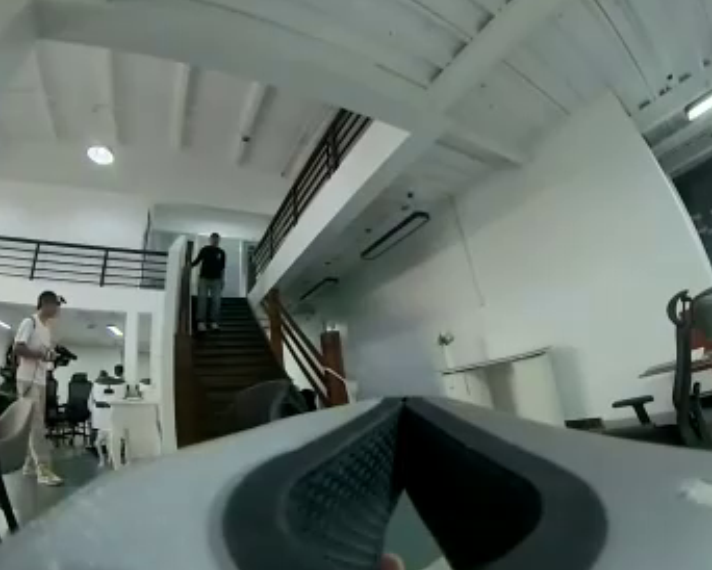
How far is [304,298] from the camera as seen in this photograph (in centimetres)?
549.3

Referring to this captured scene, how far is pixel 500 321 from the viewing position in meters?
2.78

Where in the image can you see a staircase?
(217,346)

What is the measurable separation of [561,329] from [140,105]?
477.6cm

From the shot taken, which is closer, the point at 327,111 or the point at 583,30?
the point at 583,30

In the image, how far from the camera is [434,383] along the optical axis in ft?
11.31

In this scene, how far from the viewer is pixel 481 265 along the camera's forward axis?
2980mm

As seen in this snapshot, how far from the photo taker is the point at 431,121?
1.93 m

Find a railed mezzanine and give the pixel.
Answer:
(38,256)

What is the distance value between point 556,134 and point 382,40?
180.1 cm

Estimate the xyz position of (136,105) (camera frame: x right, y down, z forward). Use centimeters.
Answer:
(-251.5, -191.7, 283.9)

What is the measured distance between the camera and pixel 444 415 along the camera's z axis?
0.10 metres

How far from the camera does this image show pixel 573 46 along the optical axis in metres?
1.51

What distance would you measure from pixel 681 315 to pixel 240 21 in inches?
106.68

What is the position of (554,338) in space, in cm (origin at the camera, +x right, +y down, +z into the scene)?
(163.1, 47.9, 230.9)

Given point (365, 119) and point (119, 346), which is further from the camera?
point (119, 346)

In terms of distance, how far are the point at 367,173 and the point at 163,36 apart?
1.73 m

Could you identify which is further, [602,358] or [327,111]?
[327,111]

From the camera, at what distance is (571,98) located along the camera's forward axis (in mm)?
1978
